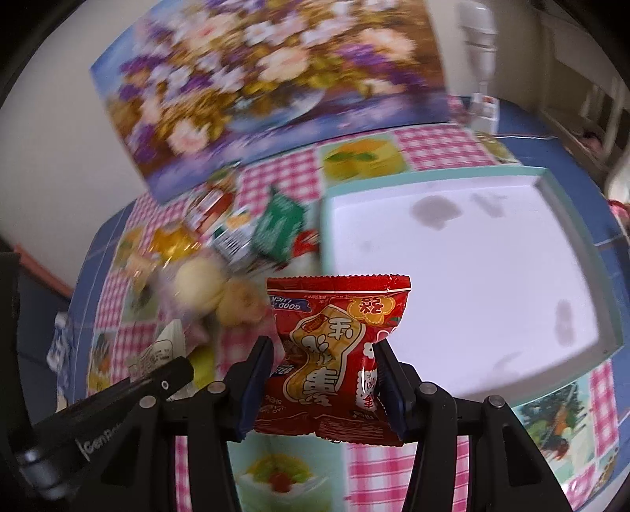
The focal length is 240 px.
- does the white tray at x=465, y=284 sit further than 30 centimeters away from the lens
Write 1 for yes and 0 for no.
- 0
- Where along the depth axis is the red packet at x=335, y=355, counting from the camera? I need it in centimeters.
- The red packet at x=335, y=355 lies at roughly 9.1 centimeters from the camera.
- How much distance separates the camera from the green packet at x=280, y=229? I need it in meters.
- From the viewpoint of this photo, the green packet at x=280, y=229 is 0.243 meters away.
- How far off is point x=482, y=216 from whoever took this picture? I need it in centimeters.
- Point x=482, y=216 has a depth from the camera of 21.4 centimeters.
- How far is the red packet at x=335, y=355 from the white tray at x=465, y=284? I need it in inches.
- The white tray at x=465, y=284 lies at a distance from the red packet at x=335, y=355 of about 6.4 inches.
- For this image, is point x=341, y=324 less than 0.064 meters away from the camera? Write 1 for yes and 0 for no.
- 0
